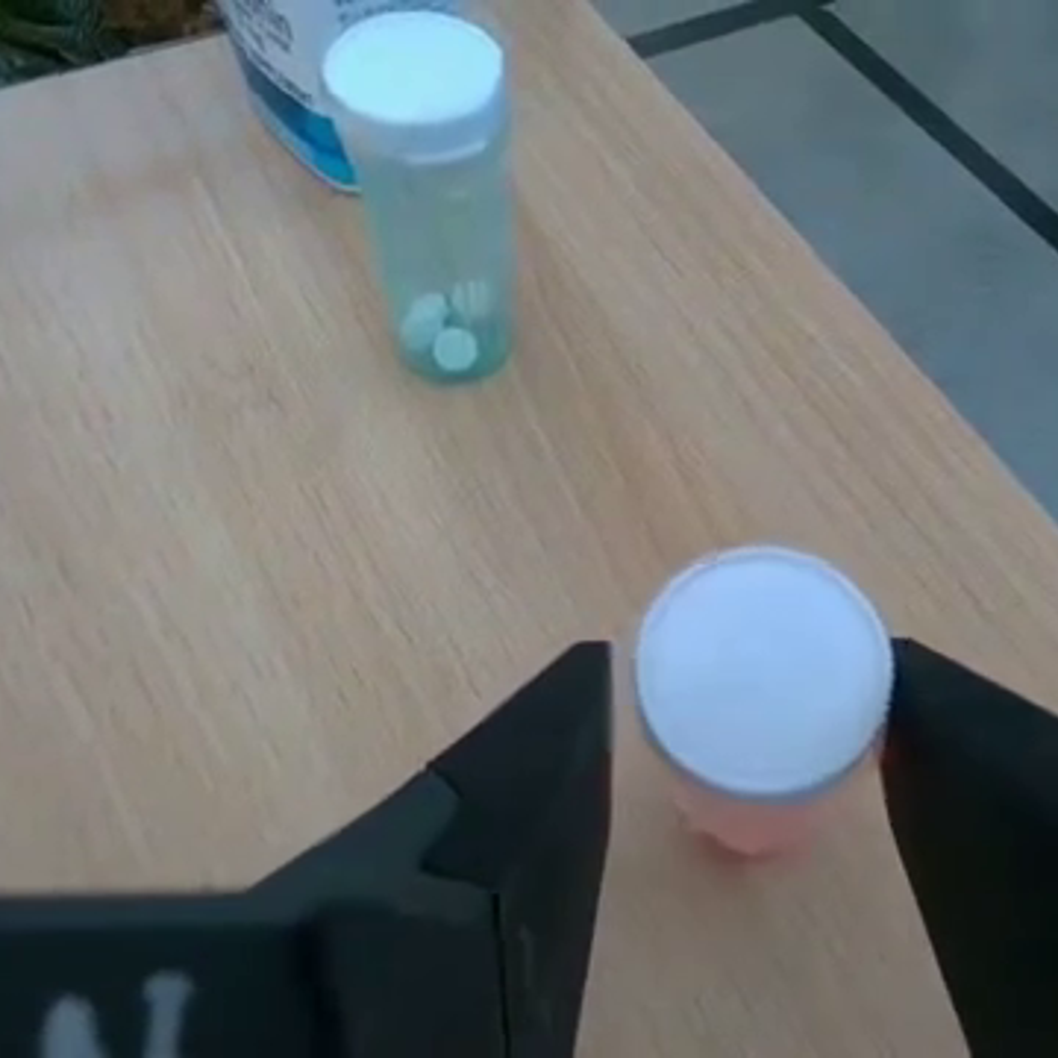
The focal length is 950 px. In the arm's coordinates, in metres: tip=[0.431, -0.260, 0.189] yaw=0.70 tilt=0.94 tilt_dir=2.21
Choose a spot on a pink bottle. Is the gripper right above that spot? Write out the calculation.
Pink bottle: pixel (759, 721)
Where the gripper would land: (759, 681)
Offset right in the picture ≈ -0.003 m
Offset up in the picture ≈ -0.011 m
Picture right, in the arm's axes = (cos(yaw), sin(yaw)) = (cos(0.70), sin(0.70)) = (0.765, 0.644)
Picture up, in the arm's axes = (-sin(yaw), cos(yaw)) = (-0.644, 0.765)
Move = offset right · picture right + offset up · picture up = -0.003 · (0.765, 0.644) + (-0.011) · (-0.644, 0.765) = (0.005, -0.010) m
Goal = tip + move = (0.431, -0.260) + (0.005, -0.010) = (0.436, -0.270) m
Distance to move = √(0.005² + (-0.010)²) = 0.011 m
Lined up (within 0.02 m)? 0.011 < 0.02, so yes
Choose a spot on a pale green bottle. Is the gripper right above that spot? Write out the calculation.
Pale green bottle: pixel (439, 218)
Where the gripper would land: (759, 681)
Offset right in the picture ≈ -0.045 m
Offset up in the picture ≈ 0.075 m
Picture right, in the arm's axes = (cos(yaw), sin(yaw)) = (cos(0.70), sin(0.70)) = (0.765, 0.644)
Picture up, in the arm's axes = (-sin(yaw), cos(yaw)) = (-0.644, 0.765)
Move = offset right · picture right + offset up · picture up = -0.045 · (0.765, 0.644) + 0.075 · (-0.644, 0.765) = (-0.083, 0.028) m
Goal = tip + move = (0.431, -0.260) + (-0.083, 0.028) = (0.348, -0.232) m
Distance to move = √((-0.083)² + 0.028²) = 0.088 m
Lined up (within 0.02 m)? 0.088 ≥ 0.02, so no
